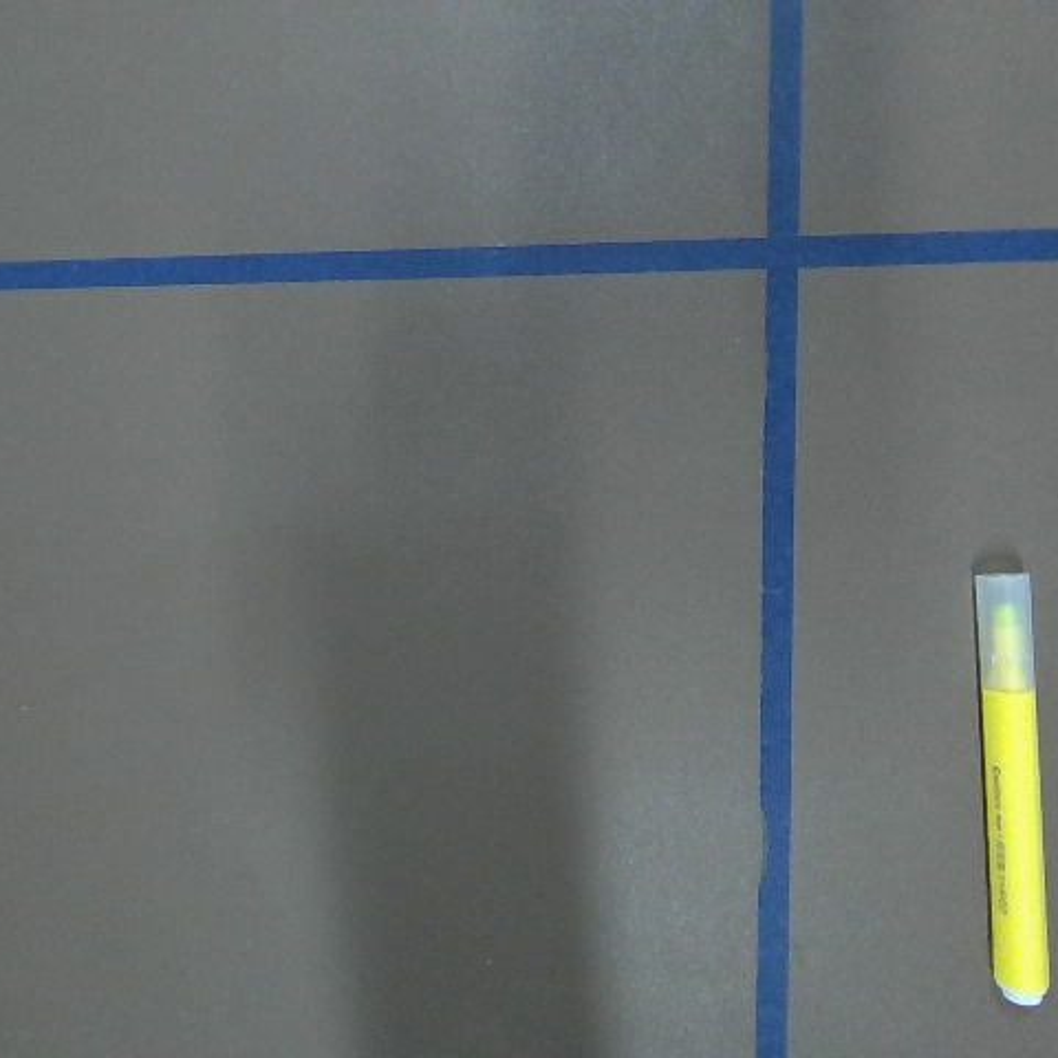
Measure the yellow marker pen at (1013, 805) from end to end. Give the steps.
Actual span: about 13.8 cm
Edge pixels: (1002, 569), (1023, 1005)
Apparent span = sqrt((1023 - 1002)^2 + (1005 - 569)^2) = 437 px
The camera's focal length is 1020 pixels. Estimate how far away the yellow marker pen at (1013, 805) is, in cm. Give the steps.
Distance = focal length * actual span / apparent span = 1020 * 13.8 / 437 = 32.2 cm
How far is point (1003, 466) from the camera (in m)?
0.33
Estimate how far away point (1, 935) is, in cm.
37.8
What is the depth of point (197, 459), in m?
0.36
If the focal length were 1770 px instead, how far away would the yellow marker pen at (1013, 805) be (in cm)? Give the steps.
Distance = focal length * actual span / apparent span = 1770 * 13.8 / 437 = 55.9 cm
